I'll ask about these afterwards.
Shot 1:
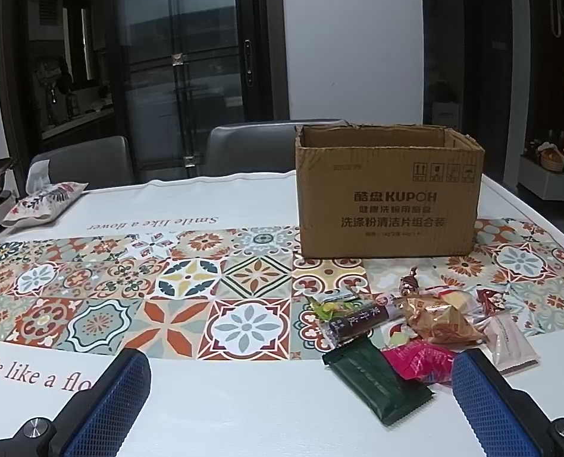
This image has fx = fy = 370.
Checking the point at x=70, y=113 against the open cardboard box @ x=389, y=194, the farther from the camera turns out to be the point at x=70, y=113.
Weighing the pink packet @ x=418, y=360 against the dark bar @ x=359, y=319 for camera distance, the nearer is the pink packet.
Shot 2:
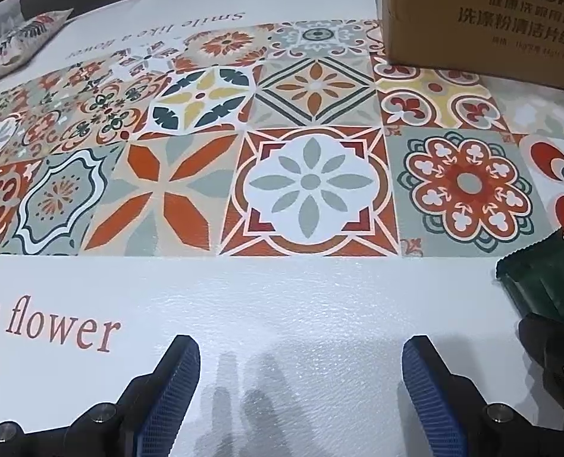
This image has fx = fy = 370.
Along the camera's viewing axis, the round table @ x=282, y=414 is 13.3 cm out.
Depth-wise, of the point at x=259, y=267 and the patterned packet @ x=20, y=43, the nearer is the point at x=259, y=267.
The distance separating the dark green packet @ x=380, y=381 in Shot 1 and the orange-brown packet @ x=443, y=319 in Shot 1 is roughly 8.2 cm.
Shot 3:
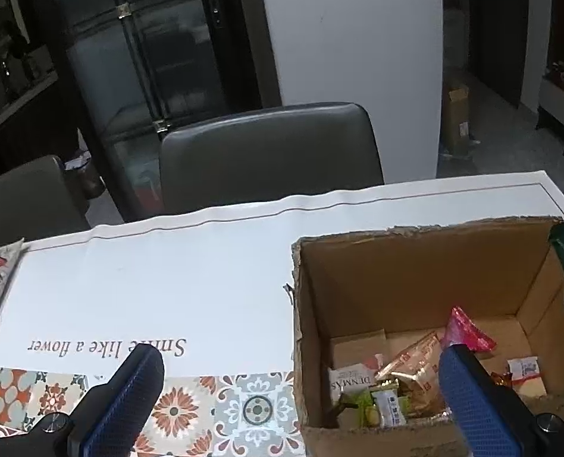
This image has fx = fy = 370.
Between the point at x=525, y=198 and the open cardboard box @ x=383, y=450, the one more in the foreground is the open cardboard box @ x=383, y=450.
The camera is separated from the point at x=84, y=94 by 128.9 cm.
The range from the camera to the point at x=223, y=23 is 112.4 cm.
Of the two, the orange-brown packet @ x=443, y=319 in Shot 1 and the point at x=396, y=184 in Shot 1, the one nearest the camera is the orange-brown packet @ x=443, y=319 in Shot 1.
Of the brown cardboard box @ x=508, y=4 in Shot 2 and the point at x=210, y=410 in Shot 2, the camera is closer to the point at x=210, y=410 in Shot 2.
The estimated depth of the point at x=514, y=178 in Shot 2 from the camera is 18.6 cm.
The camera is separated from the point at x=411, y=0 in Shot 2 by 21.4 cm.
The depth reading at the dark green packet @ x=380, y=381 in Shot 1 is 27.3 cm.
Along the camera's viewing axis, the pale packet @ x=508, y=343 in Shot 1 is 27.9 cm out.
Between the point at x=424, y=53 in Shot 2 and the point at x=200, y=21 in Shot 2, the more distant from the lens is the point at x=200, y=21 in Shot 2.
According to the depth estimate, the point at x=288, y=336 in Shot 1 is 35.1 cm from the camera.
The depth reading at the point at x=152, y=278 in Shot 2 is 17.9 cm.
